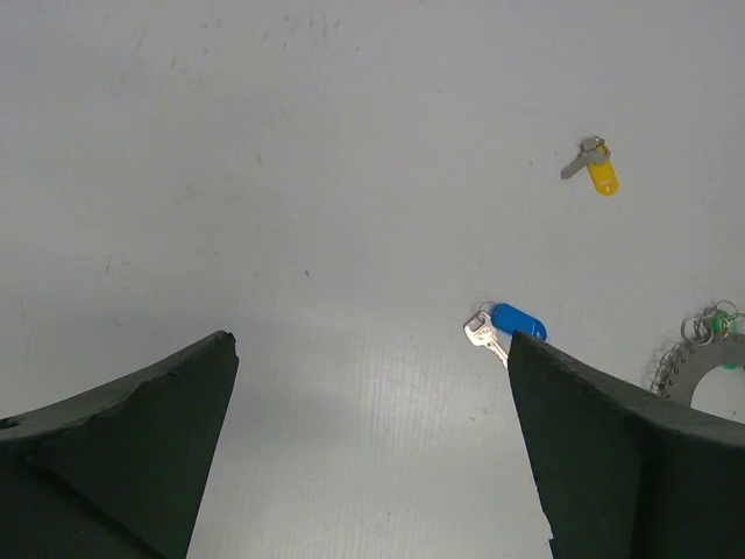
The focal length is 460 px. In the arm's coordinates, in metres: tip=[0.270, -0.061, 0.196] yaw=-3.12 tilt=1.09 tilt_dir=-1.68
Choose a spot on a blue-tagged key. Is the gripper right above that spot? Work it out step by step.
Blue-tagged key: pixel (508, 319)
Going straight down, the gripper lands at: (317, 357)
Gap right in the image ≈ 0.144 m
Gap up in the image ≈ 0.030 m
Image right, in the arm's axes = (cos(yaw), sin(yaw)) = (cos(-3.12), sin(-3.12)) = (-1.000, -0.022)
Image up, in the arm's axes = (-sin(yaw), cos(yaw)) = (0.022, -1.000)
Move = gap right × image right + gap up × image up = 0.144 × (-1.000, -0.022) + 0.030 × (0.022, -1.000) = (-0.143, -0.033) m
New position = tip + move = (0.270, -0.061) + (-0.143, -0.033) = (0.127, -0.094) m
Length of the move = √((-0.143)² + (-0.033)²) = 0.147 m
Lined up (within 0.02 m)? 0.147 ≥ 0.02, so no
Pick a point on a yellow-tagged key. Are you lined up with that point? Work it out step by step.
Yellow-tagged key: pixel (594, 156)
Going straight down, the gripper lands at: (317, 357)
Gap right in the image ≈ 0.232 m
Gap up in the image ≈ 0.173 m
Image right, in the arm's axes = (cos(yaw), sin(yaw)) = (cos(-3.12), sin(-3.12)) = (-1.000, -0.022)
Image up, in the arm's axes = (-sin(yaw), cos(yaw)) = (0.022, -1.000)
Move = gap right × image right + gap up × image up = 0.232 × (-1.000, -0.022) + 0.173 × (0.022, -1.000) = (-0.228, -0.178) m
New position = tip + move = (0.270, -0.061) + (-0.228, -0.178) = (0.042, -0.239) m
Length of the move = √((-0.228)² + (-0.178)²) = 0.289 m
Lined up (within 0.02 m)? 0.289 ≥ 0.02, so no
